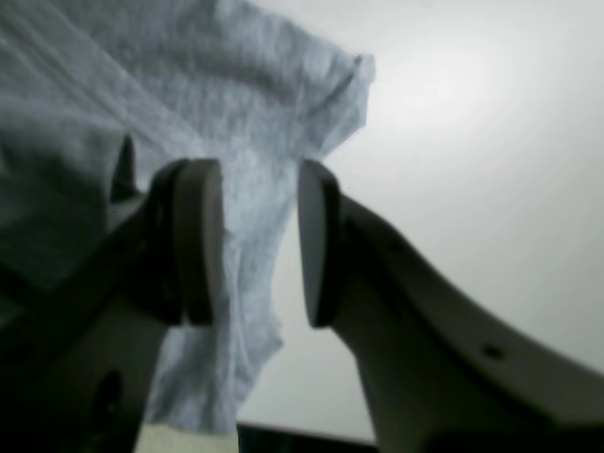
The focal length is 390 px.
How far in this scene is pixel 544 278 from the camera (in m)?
0.291

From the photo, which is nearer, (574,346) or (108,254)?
(108,254)

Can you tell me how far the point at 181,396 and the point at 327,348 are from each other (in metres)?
0.087

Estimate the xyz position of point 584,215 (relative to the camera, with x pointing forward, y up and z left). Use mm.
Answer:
(298, 8, -200)

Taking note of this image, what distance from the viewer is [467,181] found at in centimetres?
25.3

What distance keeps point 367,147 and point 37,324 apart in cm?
18.9

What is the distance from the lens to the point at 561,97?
272 millimetres

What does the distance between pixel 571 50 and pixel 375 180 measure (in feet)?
0.546

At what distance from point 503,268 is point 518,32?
0.149 metres

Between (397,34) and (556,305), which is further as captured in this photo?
(556,305)

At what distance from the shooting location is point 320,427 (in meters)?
0.240

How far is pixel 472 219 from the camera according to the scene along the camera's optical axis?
25.9 centimetres

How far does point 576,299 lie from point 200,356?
276 millimetres

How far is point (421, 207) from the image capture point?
24.2 cm

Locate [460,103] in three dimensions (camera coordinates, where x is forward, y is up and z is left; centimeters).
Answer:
(24.1, 7.3, -9.4)

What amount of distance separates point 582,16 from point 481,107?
0.098 meters

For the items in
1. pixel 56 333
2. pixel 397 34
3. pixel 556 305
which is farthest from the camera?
pixel 556 305

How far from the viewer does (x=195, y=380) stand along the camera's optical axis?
19.2 cm

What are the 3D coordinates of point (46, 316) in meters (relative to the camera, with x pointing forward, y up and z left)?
(0.059, -0.015, 0.041)

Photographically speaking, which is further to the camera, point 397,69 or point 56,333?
point 397,69

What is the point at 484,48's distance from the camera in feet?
0.789

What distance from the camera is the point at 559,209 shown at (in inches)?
11.32

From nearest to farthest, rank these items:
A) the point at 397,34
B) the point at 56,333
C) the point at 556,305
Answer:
1. the point at 56,333
2. the point at 397,34
3. the point at 556,305
